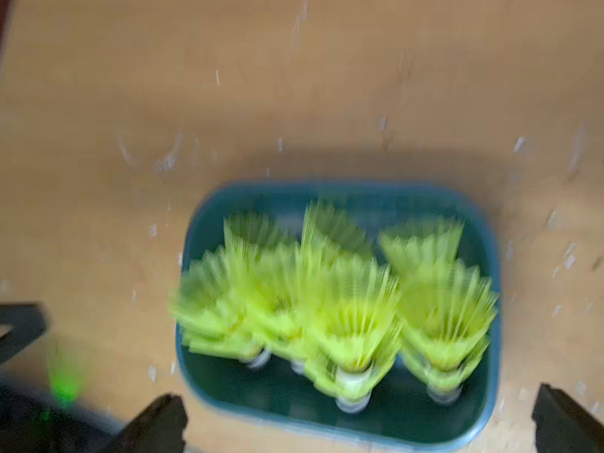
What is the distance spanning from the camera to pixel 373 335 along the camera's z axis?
9.06 inches

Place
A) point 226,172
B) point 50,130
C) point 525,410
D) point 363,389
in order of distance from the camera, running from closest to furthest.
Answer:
point 363,389, point 525,410, point 226,172, point 50,130

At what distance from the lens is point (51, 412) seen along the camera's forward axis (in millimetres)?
454

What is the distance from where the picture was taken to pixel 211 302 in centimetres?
30.6

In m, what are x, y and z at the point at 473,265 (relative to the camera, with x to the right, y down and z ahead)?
(0.116, 0.025, 0.241)

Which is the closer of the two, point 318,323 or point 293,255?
point 318,323

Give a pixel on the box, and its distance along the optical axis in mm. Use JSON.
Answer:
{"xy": [478, 420], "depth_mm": 224}

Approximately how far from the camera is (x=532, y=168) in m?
0.278

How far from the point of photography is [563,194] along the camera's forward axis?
0.268 m

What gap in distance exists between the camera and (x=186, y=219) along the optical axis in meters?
0.411

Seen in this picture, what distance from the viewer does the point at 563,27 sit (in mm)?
275

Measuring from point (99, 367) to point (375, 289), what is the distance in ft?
1.123

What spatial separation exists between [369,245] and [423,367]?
0.356ft

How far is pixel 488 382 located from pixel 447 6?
291 millimetres

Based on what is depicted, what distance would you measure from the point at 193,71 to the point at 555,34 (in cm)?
36.0

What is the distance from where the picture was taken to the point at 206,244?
334 millimetres

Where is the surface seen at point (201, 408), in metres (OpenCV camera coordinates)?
(-0.092, 0.162, 0.383)

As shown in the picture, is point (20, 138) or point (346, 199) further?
point (20, 138)

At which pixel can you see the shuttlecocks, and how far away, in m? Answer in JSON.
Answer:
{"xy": [348, 308], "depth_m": 0.243}
